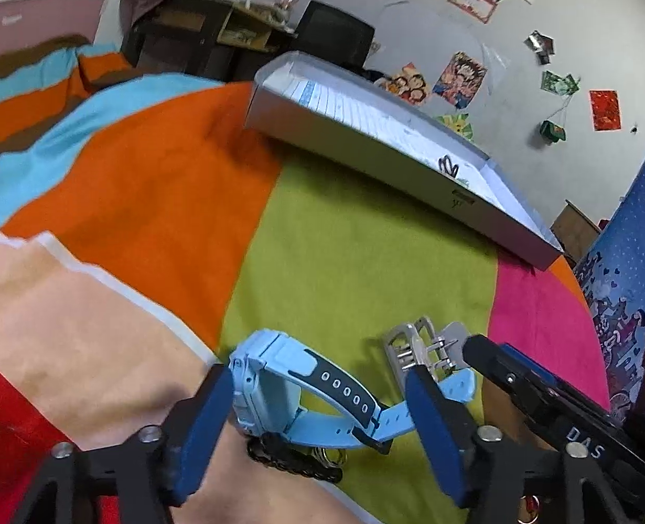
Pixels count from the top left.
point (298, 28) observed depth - 143 cm.
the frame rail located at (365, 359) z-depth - No frame rail visible.
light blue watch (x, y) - (272, 394)
